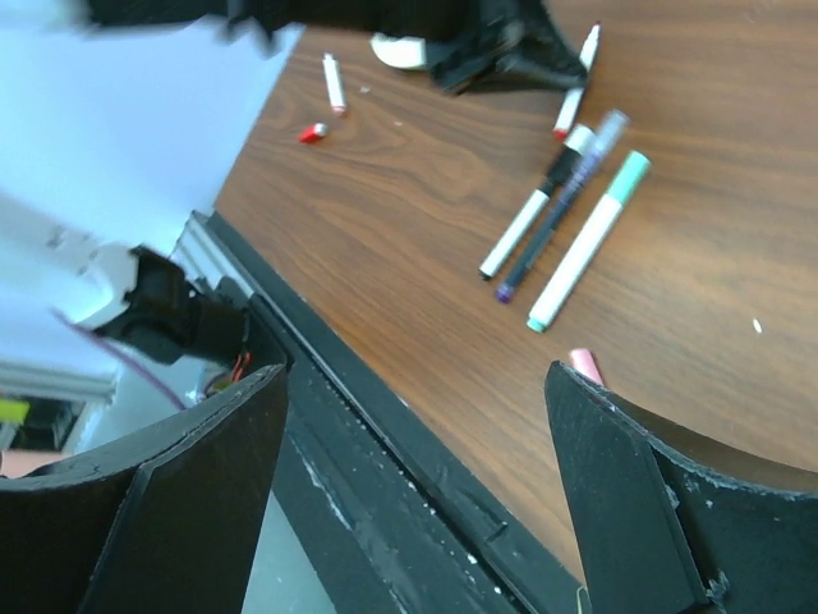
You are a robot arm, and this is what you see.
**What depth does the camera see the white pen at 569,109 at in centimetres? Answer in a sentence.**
The distance between the lens and the white pen at 569,109 is 34.0 cm.

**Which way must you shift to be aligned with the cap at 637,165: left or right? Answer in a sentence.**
To reach the cap at 637,165, the hand has to go right.

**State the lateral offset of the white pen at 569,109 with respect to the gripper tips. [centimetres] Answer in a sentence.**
For the fingers to line up with the white pen at 569,109, the hand should shift 10.3 cm to the right.

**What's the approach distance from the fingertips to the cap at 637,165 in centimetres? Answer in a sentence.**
To be level with the cap at 637,165, the gripper must still advance 17.9 cm.

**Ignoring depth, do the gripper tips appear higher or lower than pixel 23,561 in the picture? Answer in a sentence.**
In the picture, the gripper tips appear higher than pixel 23,561.

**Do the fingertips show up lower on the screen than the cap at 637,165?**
Yes.

